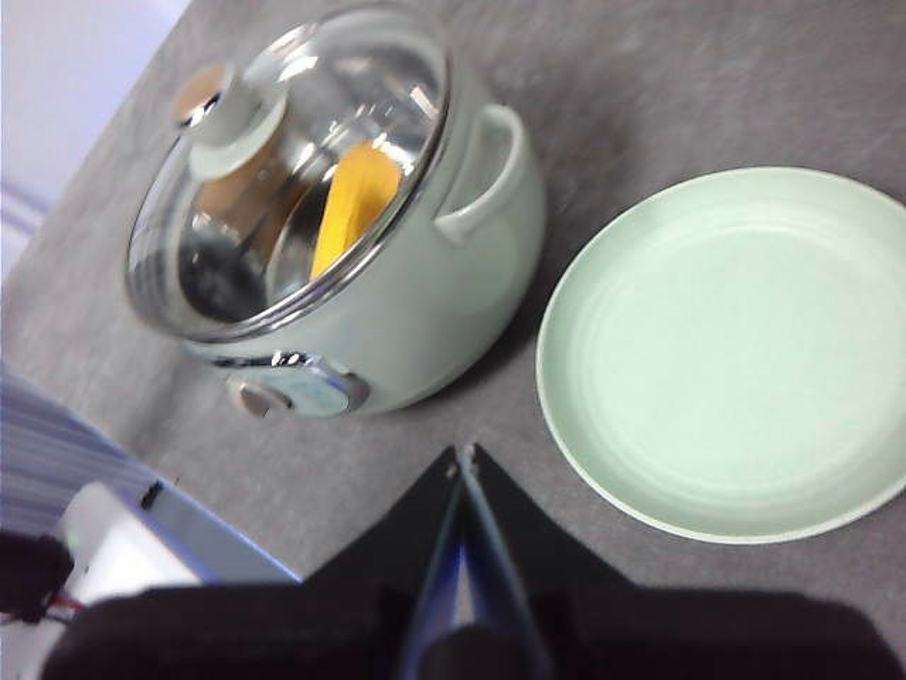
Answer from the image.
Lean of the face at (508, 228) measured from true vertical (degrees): 5
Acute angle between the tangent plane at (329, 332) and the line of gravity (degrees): 8
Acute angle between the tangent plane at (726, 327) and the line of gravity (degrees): 89
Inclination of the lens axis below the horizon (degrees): 49
